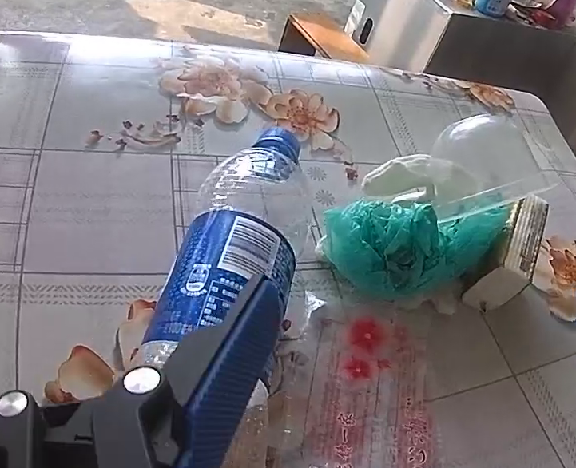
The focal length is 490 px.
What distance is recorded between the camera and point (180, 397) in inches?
3.29

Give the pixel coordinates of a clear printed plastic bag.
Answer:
[373, 398]

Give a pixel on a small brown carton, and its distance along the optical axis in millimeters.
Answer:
(512, 254), 286 millimeters

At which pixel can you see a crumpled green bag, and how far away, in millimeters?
(400,243), 274 millimeters

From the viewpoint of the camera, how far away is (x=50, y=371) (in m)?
0.231

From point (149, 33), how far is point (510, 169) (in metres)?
1.287

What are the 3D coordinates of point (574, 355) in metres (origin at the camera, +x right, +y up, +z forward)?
(0.202, -0.098, 0.310)

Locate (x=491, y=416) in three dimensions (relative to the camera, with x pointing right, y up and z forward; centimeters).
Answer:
(11.7, -11.6, 26.9)

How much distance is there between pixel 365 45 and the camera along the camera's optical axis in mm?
1224

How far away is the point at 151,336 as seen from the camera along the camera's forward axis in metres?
0.205

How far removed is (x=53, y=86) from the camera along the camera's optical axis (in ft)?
1.181

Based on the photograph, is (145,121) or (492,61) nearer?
(145,121)

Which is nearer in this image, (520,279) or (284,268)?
(284,268)

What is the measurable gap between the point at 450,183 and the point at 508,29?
0.970m

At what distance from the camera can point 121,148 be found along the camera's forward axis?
0.342 m

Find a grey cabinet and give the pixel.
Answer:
[426, 14]

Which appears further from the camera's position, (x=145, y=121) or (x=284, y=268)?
(x=145, y=121)

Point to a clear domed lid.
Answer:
(472, 145)

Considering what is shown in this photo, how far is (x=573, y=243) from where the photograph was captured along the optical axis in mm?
397

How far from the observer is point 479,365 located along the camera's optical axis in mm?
293

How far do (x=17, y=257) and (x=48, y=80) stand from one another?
0.172m

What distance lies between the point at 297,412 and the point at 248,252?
0.090m

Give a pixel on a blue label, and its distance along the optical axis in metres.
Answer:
[224, 271], 0.222 metres
